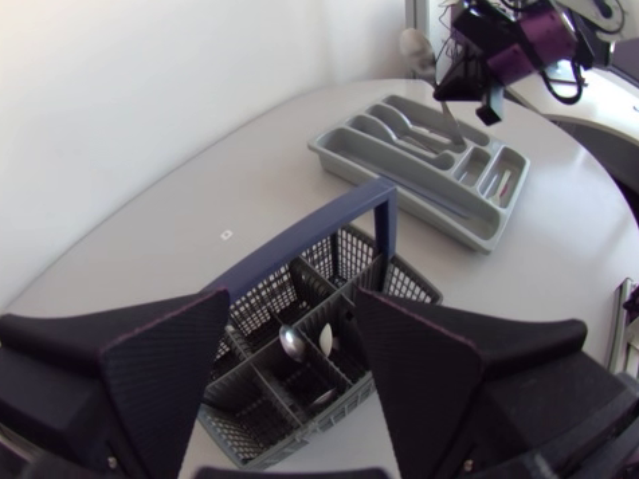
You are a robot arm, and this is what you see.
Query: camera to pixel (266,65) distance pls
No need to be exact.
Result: 68 centimeters
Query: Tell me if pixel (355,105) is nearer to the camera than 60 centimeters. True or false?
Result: false
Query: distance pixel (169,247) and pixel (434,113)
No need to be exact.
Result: 59 centimeters
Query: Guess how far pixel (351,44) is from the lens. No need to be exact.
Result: 87 centimeters
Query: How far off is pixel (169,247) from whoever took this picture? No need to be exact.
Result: 47 centimeters
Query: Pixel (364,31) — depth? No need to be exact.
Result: 88 centimeters
